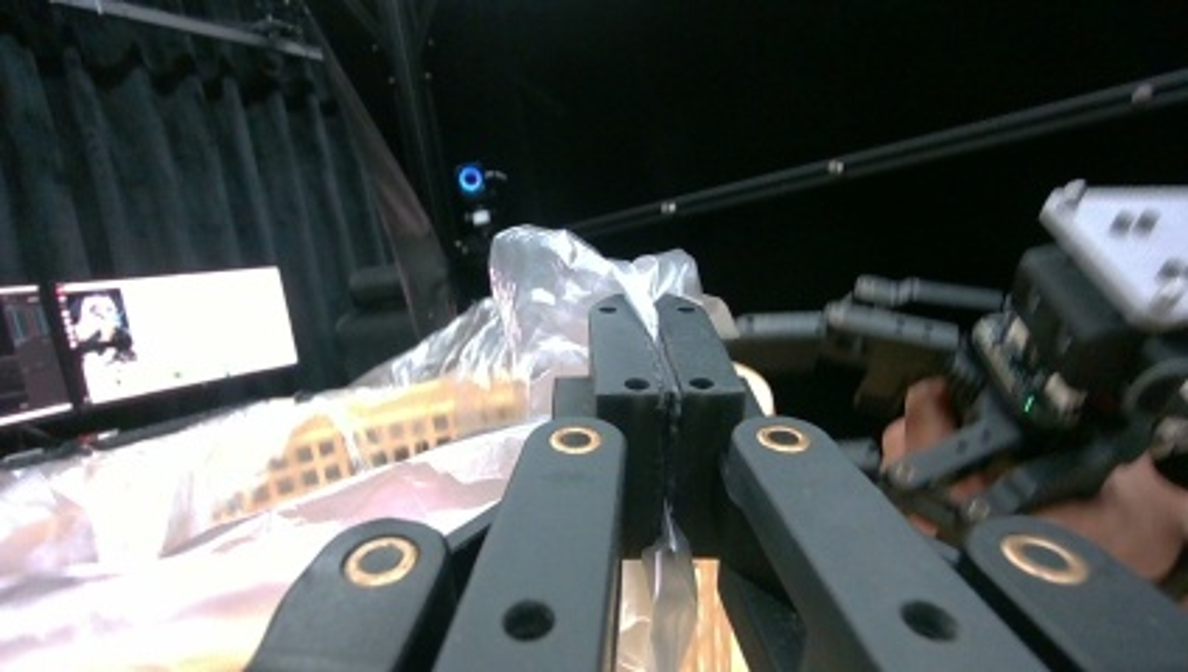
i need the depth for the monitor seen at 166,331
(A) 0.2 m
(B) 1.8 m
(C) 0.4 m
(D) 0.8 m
B
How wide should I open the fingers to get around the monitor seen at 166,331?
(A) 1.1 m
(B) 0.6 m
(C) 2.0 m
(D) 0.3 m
D
